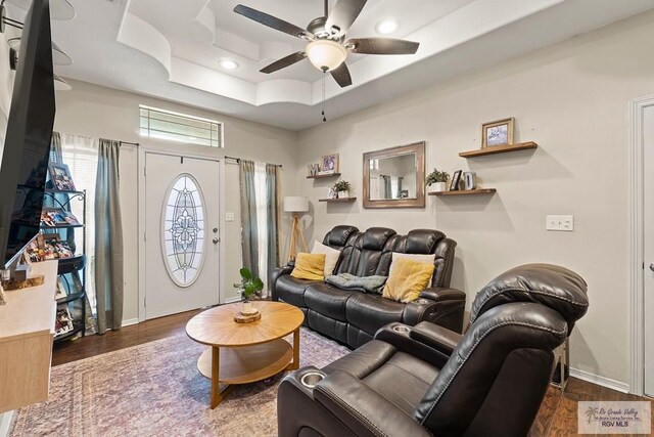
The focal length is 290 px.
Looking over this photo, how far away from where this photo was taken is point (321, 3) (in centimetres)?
255

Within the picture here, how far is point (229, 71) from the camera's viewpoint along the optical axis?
3672 mm

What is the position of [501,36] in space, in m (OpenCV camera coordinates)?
(1.46, -1.52, 2.47)

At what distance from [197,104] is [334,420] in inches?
162

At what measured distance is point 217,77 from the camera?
3.67 metres

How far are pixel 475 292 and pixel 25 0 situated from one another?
12.9 feet

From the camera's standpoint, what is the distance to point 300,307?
334 cm

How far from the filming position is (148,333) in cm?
330

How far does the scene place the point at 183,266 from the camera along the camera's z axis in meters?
4.04

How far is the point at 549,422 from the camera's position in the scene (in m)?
1.92

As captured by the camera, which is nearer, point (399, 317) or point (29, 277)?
point (29, 277)

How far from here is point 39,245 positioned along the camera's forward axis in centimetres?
268

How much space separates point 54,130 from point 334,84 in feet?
10.2

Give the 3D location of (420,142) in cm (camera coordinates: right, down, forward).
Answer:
(111, -90, 351)

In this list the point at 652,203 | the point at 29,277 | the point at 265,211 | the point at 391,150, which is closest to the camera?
the point at 29,277

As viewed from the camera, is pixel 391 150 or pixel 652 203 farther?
pixel 391 150

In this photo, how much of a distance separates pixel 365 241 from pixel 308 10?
2480mm

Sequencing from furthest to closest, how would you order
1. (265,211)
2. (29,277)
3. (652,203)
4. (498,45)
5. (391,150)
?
(265,211) → (391,150) → (498,45) → (652,203) → (29,277)

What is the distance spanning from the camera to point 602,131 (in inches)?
91.9

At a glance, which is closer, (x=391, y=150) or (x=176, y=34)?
(x=176, y=34)

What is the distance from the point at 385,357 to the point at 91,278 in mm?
3374

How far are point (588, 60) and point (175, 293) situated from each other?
16.4 feet

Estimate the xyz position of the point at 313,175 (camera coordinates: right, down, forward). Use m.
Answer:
(-0.23, -0.70, 4.83)
